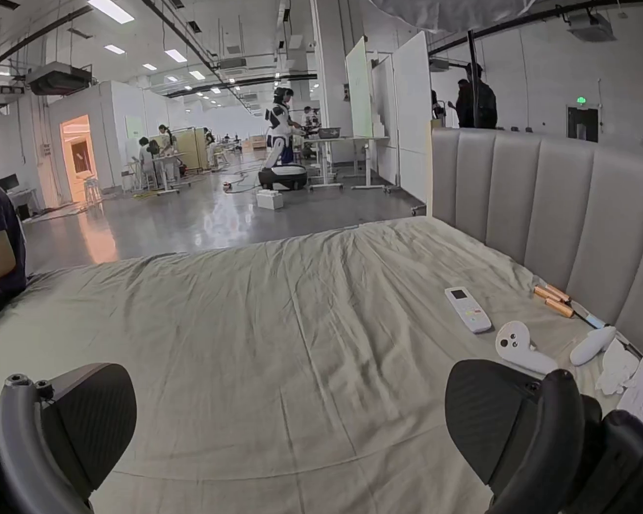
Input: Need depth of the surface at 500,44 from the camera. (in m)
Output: 5.240 m
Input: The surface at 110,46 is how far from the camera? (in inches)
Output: 165.7 in
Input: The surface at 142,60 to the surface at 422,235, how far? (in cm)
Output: 815.3 cm
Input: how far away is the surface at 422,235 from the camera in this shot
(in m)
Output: 0.895 m
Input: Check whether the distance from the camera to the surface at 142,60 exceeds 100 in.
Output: yep
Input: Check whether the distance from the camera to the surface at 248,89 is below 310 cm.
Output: nope
